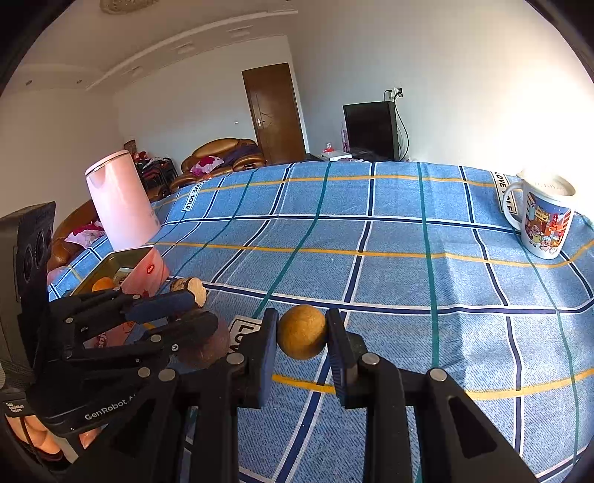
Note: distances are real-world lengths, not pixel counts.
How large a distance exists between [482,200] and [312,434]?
359mm

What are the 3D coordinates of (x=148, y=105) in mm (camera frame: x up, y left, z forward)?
(2811, 2832, 2847)

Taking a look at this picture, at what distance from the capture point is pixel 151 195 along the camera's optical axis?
3.03 meters

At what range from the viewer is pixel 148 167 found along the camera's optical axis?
10.165ft

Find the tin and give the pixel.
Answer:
(123,260)

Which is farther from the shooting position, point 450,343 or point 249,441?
point 450,343

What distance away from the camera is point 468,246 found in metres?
0.22

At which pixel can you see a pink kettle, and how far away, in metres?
(121, 203), 0.358 metres

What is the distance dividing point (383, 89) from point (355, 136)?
53.5 cm

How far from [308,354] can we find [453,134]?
1389mm

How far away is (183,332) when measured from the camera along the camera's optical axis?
0.12 m

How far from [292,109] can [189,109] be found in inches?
77.44

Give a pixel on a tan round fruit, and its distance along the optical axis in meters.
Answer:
(302, 331), 0.100 meters

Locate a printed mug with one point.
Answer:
[542, 219]

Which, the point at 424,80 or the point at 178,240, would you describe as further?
the point at 424,80

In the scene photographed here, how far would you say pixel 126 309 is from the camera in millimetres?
128

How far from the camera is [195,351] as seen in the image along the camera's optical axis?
0.15 m

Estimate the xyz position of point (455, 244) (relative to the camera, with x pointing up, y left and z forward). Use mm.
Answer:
(14, -184, 224)

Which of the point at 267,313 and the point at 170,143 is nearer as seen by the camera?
the point at 267,313

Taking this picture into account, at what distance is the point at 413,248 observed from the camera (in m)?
0.24

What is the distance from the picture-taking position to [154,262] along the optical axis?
26.3 cm
